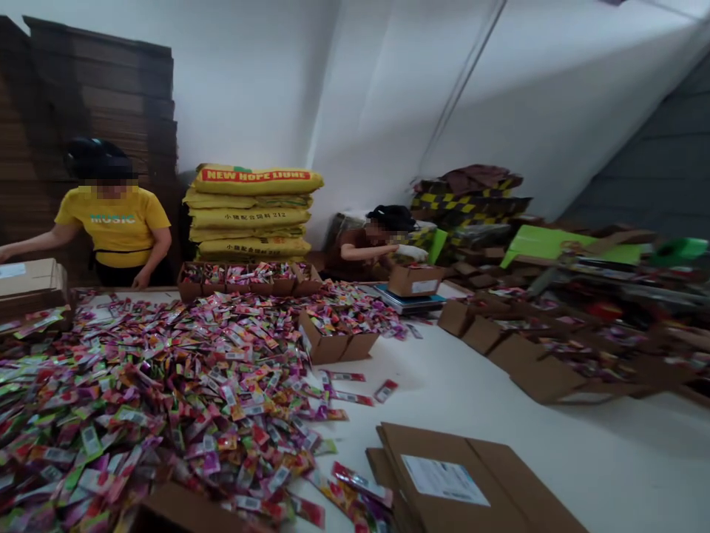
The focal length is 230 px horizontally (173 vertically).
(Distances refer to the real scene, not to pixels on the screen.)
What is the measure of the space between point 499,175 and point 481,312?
8.619 feet

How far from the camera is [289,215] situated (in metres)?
1.691

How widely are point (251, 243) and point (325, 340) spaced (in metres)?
1.185

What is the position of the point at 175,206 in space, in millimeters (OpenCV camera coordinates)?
(-1303, -639, 1423)

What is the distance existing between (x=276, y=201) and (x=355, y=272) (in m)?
0.883

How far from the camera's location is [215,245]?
1.539 meters

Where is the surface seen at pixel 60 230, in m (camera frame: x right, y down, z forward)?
(-1.214, -0.219, 0.588)

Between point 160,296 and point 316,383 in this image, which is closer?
point 316,383

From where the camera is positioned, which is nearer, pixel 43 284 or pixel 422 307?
pixel 43 284

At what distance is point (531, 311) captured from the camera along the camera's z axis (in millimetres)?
1537

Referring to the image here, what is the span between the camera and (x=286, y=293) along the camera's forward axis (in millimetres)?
1111

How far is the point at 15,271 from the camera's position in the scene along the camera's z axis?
0.388 metres

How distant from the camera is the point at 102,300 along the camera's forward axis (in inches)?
29.16

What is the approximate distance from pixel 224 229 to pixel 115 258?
850mm

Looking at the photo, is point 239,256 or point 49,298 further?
point 239,256

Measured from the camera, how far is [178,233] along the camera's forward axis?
160.5 centimetres

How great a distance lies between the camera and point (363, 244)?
1503mm

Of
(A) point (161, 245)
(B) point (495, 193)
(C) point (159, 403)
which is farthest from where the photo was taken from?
(B) point (495, 193)

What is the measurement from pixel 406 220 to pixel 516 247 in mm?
3022

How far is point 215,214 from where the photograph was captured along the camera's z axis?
1402mm

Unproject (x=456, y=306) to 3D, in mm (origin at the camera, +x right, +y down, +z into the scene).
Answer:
(429, 248, 1407)

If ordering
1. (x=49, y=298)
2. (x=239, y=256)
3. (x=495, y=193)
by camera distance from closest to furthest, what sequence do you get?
(x=49, y=298) < (x=239, y=256) < (x=495, y=193)

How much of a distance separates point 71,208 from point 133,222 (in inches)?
10.59
